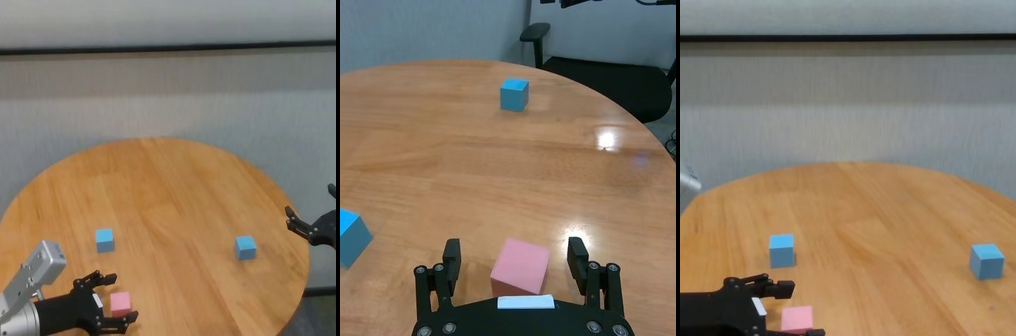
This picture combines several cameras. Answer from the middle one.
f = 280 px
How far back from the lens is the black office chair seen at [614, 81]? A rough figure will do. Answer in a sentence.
As far as I can tell, the black office chair seen at [614, 81] is 1.14 meters from the camera.

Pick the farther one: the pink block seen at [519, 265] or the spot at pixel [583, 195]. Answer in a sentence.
Of the two, the pink block seen at [519, 265] and the spot at pixel [583, 195], the farther is the spot at pixel [583, 195].

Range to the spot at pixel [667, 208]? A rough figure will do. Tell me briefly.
The spot at pixel [667, 208] sits 0.24 meters from the camera.

